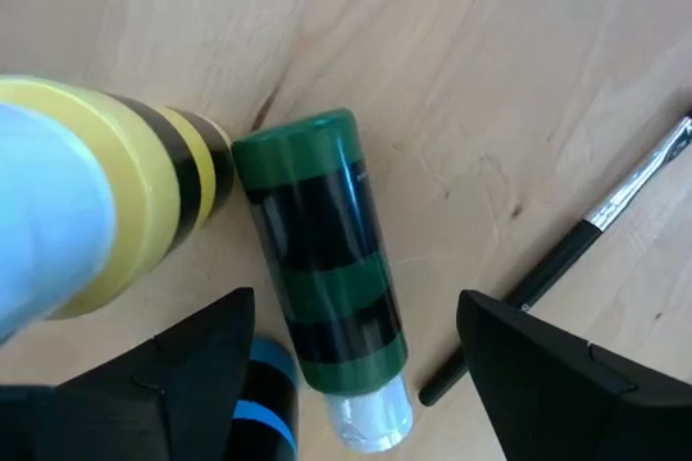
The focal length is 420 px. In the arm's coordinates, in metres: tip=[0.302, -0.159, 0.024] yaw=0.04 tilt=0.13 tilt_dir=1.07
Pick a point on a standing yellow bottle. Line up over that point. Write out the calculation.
Standing yellow bottle: at (55, 218)
Where the gripper would land: (354, 306)
Error right in the picture ~ -0.041 m
Error up in the picture ~ 0.037 m
Picture right, in the arm's axes = (cos(yaw), sin(yaw)) = (cos(0.04), sin(0.04)) = (0.999, 0.040)
Picture up, in the arm's axes = (-sin(yaw), cos(yaw)) = (-0.040, 0.999)
Move = error right * picture right + error up * picture up = -0.041 * (0.999, 0.040) + 0.037 * (-0.040, 0.999) = (-0.042, 0.035) m
New position = tip + move = (0.302, -0.159) + (-0.042, 0.035) = (0.260, -0.124) m
Distance to move = sqrt((-0.042)**2 + 0.035**2) = 0.055 m
Lined up to begin with (within 0.02 m)? 0.055 >= 0.02, so no
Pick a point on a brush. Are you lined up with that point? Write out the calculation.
Brush: at (569, 256)
Where the gripper would land: (354, 306)
Error right in the picture ~ 0.074 m
Error up in the picture ~ 0.005 m
Picture right, in the arm's axes = (cos(yaw), sin(yaw)) = (cos(0.04), sin(0.04)) = (0.999, 0.040)
Picture up, in the arm's axes = (-sin(yaw), cos(yaw)) = (-0.040, 0.999)
Move = error right * picture right + error up * picture up = 0.074 * (0.999, 0.040) + 0.005 * (-0.040, 0.999) = (0.074, 0.008) m
New position = tip + move = (0.302, -0.159) + (0.074, 0.008) = (0.376, -0.151) m
Distance to move = sqrt(0.074**2 + 0.008**2) = 0.074 m
Lined up (within 0.02 m)? 0.074 >= 0.02, so no
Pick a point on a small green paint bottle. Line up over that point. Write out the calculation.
Small green paint bottle: at (319, 256)
Where the gripper would land: (354, 306)
Error right in the picture ~ -0.009 m
Error up in the picture ~ 0.014 m
Picture right, in the arm's axes = (cos(yaw), sin(yaw)) = (cos(0.04), sin(0.04)) = (0.999, 0.040)
Picture up, in the arm's axes = (-sin(yaw), cos(yaw)) = (-0.040, 0.999)
Move = error right * picture right + error up * picture up = -0.009 * (0.999, 0.040) + 0.014 * (-0.040, 0.999) = (-0.010, 0.014) m
New position = tip + move = (0.302, -0.159) + (-0.010, 0.014) = (0.292, -0.145) m
Distance to move = sqrt((-0.010)**2 + 0.014**2) = 0.017 m
Lined up to begin with (within 0.02 m)? 0.017 < 0.02, so yes
